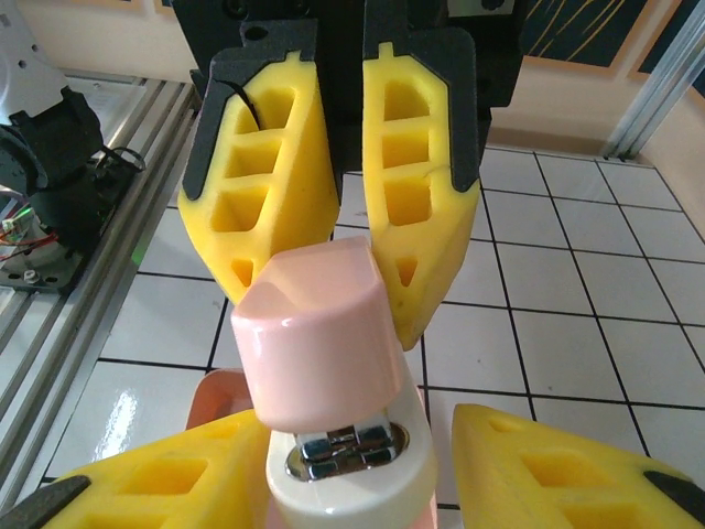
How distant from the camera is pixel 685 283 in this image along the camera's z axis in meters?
0.529

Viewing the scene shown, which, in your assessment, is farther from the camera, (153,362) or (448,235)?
(153,362)

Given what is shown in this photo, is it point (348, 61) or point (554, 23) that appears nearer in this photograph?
point (348, 61)

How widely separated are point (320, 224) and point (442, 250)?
41 mm

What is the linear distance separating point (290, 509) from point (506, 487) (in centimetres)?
3.1

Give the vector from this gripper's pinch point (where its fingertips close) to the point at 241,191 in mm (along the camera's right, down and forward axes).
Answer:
(-27, -52, 6)

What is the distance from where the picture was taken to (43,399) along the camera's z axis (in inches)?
14.15

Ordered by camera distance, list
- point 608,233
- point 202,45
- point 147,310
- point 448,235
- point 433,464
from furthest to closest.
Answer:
point 608,233 > point 147,310 > point 202,45 > point 448,235 > point 433,464

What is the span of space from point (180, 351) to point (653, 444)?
0.444m

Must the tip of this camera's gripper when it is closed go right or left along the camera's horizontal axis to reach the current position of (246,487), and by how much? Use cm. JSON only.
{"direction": "left", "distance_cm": 2.0}

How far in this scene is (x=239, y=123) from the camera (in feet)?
0.335

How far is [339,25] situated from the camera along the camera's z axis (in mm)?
115

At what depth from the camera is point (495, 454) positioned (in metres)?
0.068

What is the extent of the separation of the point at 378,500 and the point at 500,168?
25.35 inches

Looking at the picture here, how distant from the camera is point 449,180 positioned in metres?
0.095

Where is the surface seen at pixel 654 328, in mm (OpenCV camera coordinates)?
(337, 67, 480)

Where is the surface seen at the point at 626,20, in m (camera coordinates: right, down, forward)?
(0.382, -0.347, 0.601)

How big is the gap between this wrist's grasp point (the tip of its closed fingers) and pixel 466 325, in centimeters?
38.2

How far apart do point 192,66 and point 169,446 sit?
28.38 inches

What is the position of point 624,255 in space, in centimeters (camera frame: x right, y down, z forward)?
(34.7, -1.8, 55.1)

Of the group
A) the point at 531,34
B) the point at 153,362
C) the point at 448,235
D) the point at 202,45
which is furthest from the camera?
the point at 531,34

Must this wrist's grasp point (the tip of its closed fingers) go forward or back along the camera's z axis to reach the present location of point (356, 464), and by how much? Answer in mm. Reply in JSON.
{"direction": "back", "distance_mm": 30}

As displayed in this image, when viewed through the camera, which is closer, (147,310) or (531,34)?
(147,310)

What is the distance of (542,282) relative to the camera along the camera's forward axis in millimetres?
506

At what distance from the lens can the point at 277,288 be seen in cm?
6.7

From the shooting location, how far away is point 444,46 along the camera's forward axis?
10.1cm

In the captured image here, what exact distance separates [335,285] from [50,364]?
1.373ft
